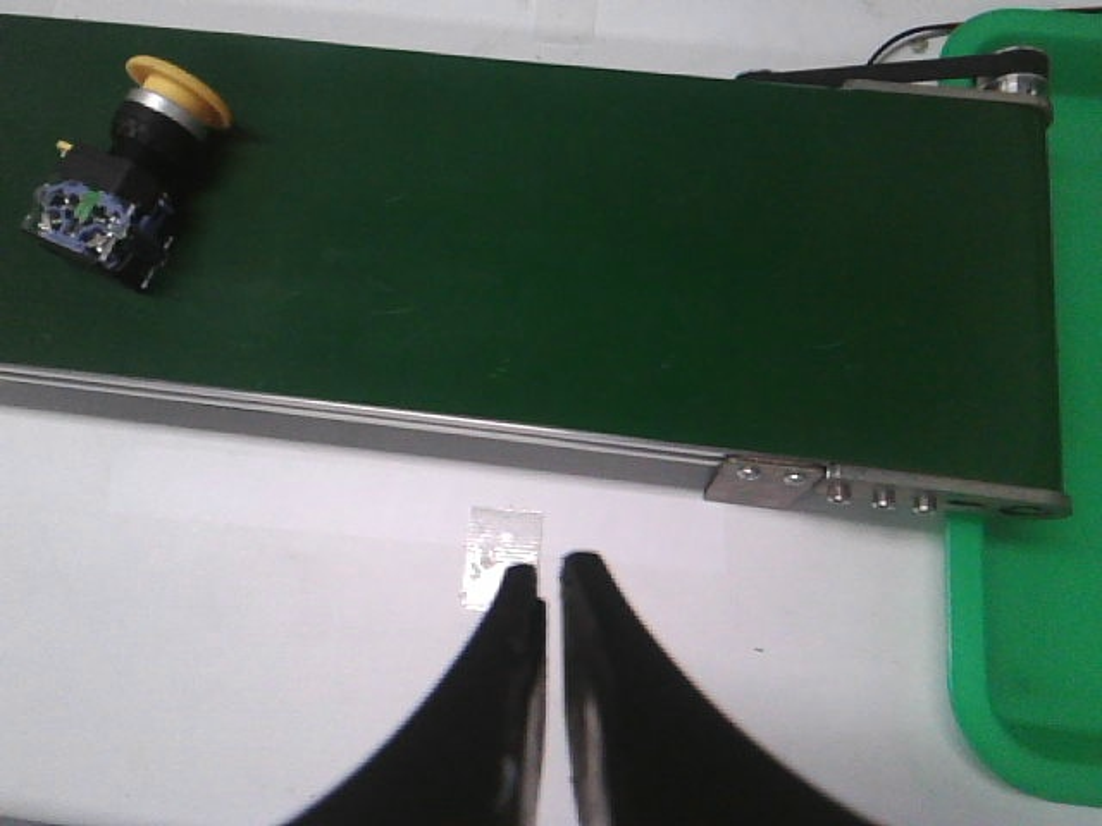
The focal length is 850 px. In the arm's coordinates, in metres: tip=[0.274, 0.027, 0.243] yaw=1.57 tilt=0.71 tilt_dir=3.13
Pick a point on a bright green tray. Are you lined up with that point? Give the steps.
Bright green tray: pixel (1023, 577)
Going straight down, the gripper lands at: (563, 673)
Gap right in the picture ≈ 0.182 m
Gap up in the picture ≈ 0.035 m
Picture right, in the arm's axes = (cos(yaw), sin(yaw)) = (cos(1.57), sin(1.57)) = (0.001, 1.000)
Picture up, in the arm's axes = (-sin(yaw), cos(yaw)) = (-1.000, 0.001)
Move = gap right × picture right + gap up × picture up = 0.182 × (0.001, 1.000) + 0.035 × (-1.000, 0.001) = (-0.035, 0.182) m
New position = tip + move = (0.274, 0.027) + (-0.035, 0.182) = (0.239, 0.209) m
Length of the move = √((-0.035)² + 0.182²) = 0.185 m
Lined up (within 0.02 m)? 0.185 ≥ 0.02, so no
